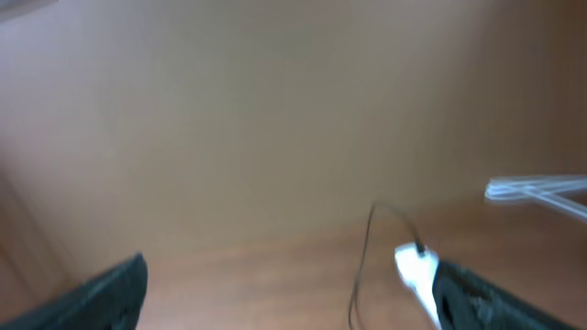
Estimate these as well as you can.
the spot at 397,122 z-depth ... 28 in
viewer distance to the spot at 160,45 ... 28 in
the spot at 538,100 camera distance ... 26 in
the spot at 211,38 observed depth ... 27 in
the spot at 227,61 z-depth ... 28 in
